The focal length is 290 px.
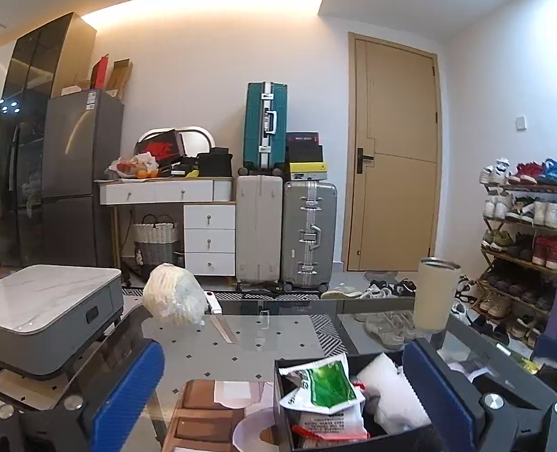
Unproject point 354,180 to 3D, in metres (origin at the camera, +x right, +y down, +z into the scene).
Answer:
(0.633, -0.384, 2.313)

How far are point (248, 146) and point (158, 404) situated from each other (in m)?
1.706

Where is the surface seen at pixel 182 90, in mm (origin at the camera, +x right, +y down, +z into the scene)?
(-796, -1158, 2122)

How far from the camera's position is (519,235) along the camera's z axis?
129.2 centimetres

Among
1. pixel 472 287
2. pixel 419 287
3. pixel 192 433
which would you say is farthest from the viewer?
pixel 472 287

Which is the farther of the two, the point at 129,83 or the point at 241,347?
the point at 129,83

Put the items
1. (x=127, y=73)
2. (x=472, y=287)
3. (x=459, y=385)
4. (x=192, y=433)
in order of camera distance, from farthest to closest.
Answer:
(x=127, y=73) → (x=472, y=287) → (x=192, y=433) → (x=459, y=385)

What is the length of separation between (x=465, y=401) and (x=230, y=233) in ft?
5.981

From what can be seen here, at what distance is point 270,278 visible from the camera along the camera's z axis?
1886 mm

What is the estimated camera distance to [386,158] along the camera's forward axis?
2.301m

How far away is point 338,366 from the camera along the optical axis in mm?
238

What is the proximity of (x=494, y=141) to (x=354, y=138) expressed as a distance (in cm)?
117.2

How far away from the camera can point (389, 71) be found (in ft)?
7.196

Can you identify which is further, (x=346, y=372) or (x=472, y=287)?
(x=472, y=287)

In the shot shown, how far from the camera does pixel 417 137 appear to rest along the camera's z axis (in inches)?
90.14

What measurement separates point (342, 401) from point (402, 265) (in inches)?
99.54

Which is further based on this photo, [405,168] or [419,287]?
[405,168]

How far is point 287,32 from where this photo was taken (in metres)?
2.100

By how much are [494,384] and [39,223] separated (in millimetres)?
2606

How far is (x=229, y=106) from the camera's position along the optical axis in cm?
216.8

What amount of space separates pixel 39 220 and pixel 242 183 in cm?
171.1

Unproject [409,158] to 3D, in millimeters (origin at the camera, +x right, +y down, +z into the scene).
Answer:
(1152, -628, 2311)

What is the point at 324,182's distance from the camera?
1857 mm
